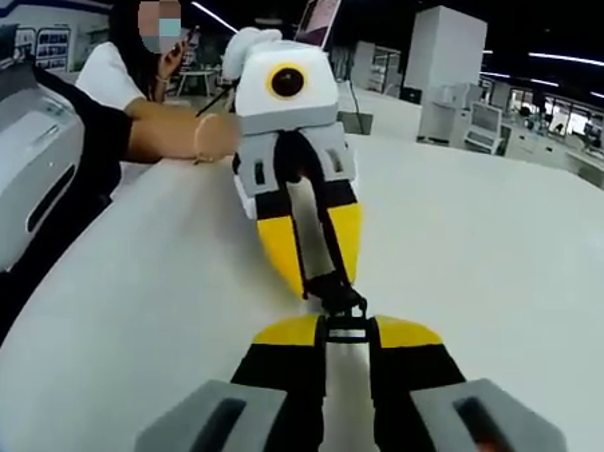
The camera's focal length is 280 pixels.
Of the surface at column 421, row 22 and the surface at column 447, row 6, the lower depth value goes to the surface at column 447, row 6.
Going straight from the surface at column 421, row 22 to the surface at column 434, row 44 covers 0.88 meters.
In camera coordinates, the surface at column 300, row 229 has a depth of 0.25 meters.
The range from the camera to the surface at column 583, row 90 is 2.73 meters.
distance from the surface at column 447, row 6 to the surface at column 583, row 90 is roughly 3.08 meters
Looking at the surface at column 164, row 262 and the surface at column 434, row 44, what sits nearer the lens is the surface at column 164, row 262.
The z-distance from the camera to the surface at column 227, row 118 is 0.35 meters.
